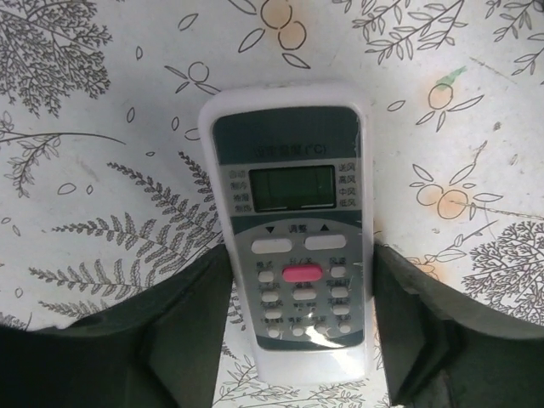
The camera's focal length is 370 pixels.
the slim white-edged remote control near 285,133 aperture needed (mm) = 51
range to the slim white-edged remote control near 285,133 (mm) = 110
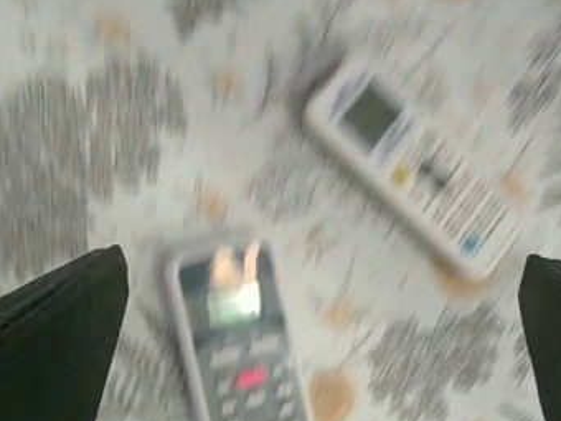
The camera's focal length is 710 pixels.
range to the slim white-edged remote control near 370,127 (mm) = 357
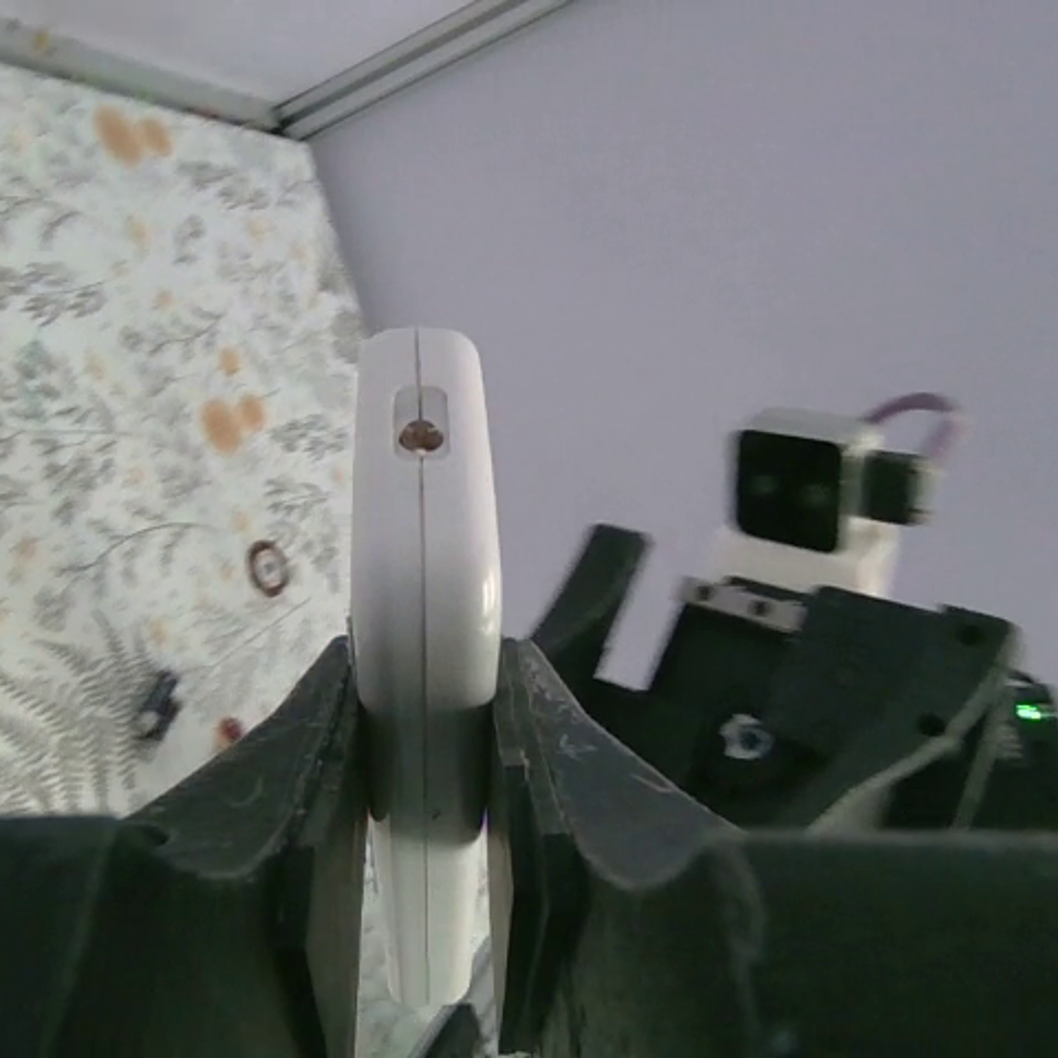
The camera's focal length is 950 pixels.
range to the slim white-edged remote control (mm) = 109
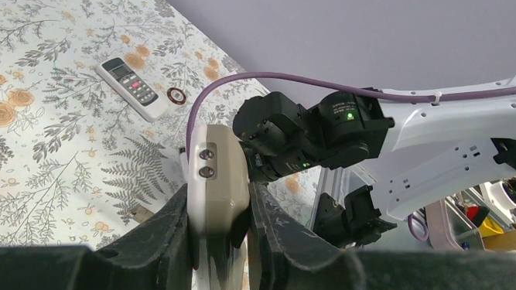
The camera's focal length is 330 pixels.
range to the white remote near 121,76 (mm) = 570
